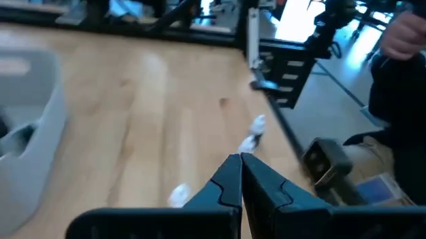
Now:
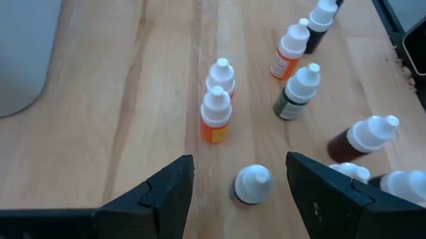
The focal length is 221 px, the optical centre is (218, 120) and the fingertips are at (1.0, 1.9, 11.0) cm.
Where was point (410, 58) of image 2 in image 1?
[308, 170]
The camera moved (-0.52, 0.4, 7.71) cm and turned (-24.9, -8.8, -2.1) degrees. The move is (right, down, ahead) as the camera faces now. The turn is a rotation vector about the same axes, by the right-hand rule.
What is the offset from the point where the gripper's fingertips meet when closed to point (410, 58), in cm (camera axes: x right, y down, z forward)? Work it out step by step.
Same point in image 1: (308, 170)
Lens distortion: small
Without the rotation = (308, 170) rotated by (24.9, 8.8, 2.1) degrees = (350, 77)
Parallax in x = 350 − 410 = -60 px
Pixels from centre = 350 − 218 = 132 px
Depth = (focal length × move right − pixels from centre × move ahead) / parallax = (221 × (-0.52) − 132 × 7.71) / (-60) = (-114.92 − 1017.72) / (-60) = -1132.64 / (-60) = 18.9 cm
Right of the camera ≈ 16.7 cm
Down from the camera ≈ -5.4 cm
From the fingertips = (right, down, depth) − fingertips = (16.7, -5.4, 18.9) − (1.0, 1.9, 11.0) = (15.7, -7.3, 7.9) cm
Would closing now pinch that exact spot? no
